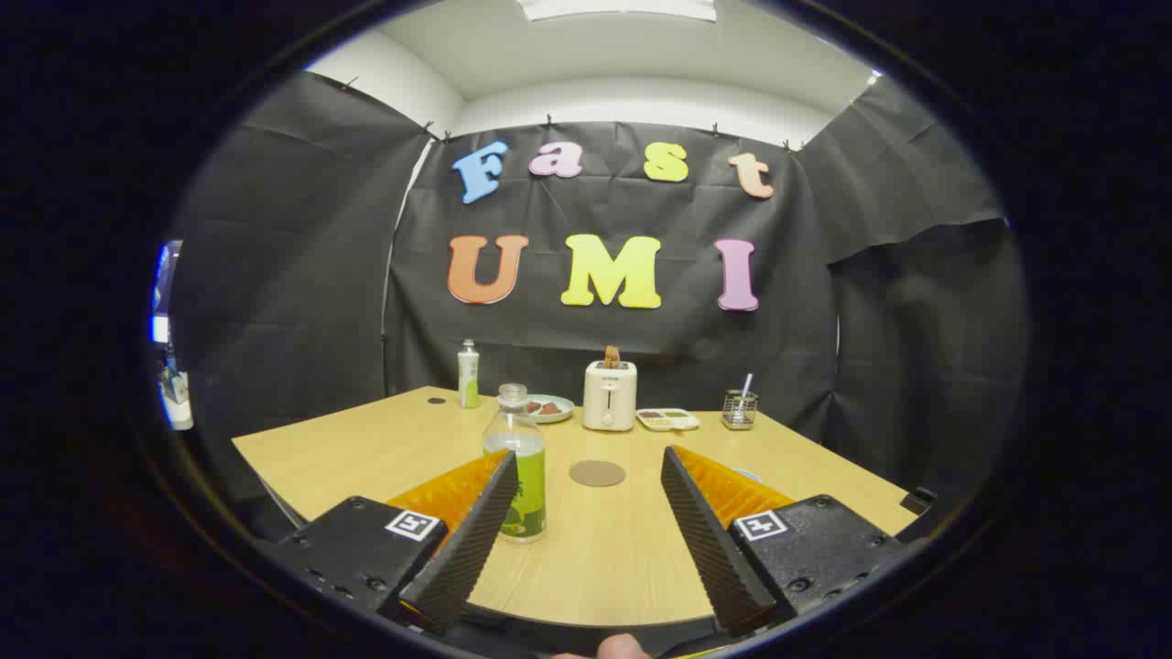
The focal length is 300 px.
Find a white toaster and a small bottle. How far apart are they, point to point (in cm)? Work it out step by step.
White toaster: pixel (608, 396), depth ≈ 66.2 cm
Small bottle: pixel (510, 433), depth ≈ 23.9 cm
Gap across the image ≈ 12.3 cm
Depth gap = 66.2 - 23.9 = 42.3 cm
Total distance = √(gap across the image² + depth gap²) = √(12.3² + 42.3²) = 44.1 cm
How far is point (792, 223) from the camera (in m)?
0.920
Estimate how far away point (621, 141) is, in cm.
98.1
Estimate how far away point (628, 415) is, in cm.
66.3
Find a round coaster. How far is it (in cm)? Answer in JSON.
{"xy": [591, 472], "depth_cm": 44.3}
